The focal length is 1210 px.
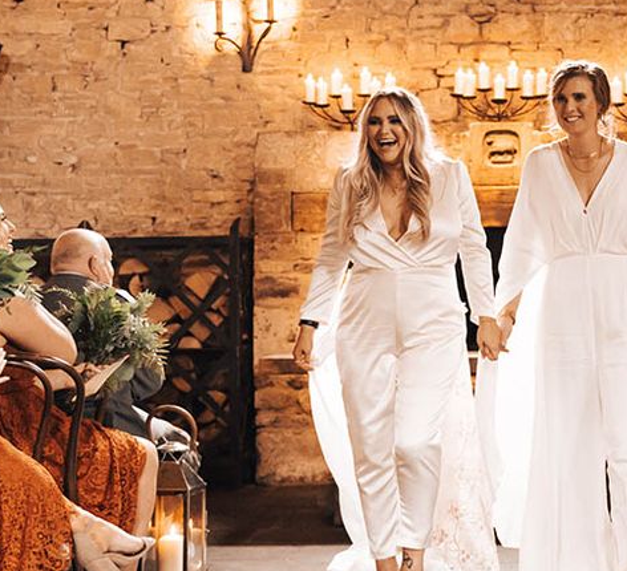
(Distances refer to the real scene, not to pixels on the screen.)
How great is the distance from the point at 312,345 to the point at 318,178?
3262mm

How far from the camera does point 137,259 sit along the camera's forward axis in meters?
7.57

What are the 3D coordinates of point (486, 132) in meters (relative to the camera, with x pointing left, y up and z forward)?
(-1.07, 0.95, 7.43)

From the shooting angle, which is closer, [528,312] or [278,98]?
[528,312]

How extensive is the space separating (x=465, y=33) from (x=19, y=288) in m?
5.35

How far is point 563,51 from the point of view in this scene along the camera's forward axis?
7.72 meters

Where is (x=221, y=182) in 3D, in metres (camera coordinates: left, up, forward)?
(0.60, 0.67, 7.82)

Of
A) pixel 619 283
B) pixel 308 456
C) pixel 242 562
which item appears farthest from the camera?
pixel 308 456

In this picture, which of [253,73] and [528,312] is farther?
[253,73]

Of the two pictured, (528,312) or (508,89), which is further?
(508,89)

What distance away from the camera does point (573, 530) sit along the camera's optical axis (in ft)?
12.5

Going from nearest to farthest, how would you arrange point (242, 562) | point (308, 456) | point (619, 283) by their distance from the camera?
point (619, 283) → point (242, 562) → point (308, 456)

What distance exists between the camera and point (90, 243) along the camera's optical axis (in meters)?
4.12

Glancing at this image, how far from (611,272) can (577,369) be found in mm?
324

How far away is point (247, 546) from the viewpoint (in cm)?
531

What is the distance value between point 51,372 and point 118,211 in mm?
4545

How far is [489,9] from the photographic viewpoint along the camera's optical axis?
777 centimetres

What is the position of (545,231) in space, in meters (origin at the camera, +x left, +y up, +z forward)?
(-0.76, 0.18, 3.93)

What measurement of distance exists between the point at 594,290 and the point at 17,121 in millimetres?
5098

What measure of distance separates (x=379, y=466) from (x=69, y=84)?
15.9 ft

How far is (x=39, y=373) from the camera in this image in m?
3.10

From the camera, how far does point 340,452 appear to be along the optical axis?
4590 millimetres

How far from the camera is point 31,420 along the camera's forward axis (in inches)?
136
